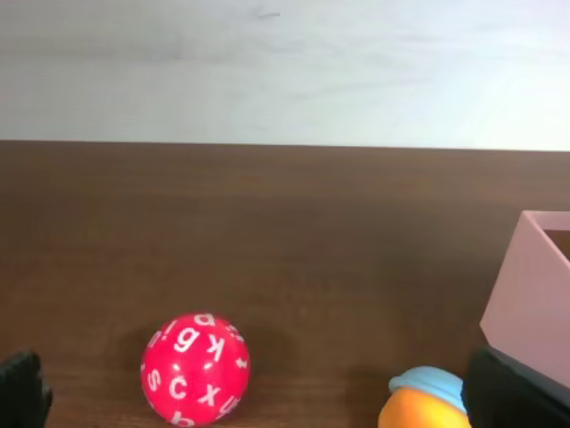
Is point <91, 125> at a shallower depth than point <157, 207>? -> No
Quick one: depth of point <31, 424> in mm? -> 86 mm
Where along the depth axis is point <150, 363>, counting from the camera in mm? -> 239 mm
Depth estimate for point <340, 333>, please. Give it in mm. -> 328 mm
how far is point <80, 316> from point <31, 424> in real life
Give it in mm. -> 274 mm
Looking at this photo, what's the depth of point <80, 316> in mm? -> 334 mm
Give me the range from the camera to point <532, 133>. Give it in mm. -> 611 mm
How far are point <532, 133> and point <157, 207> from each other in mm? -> 504 mm
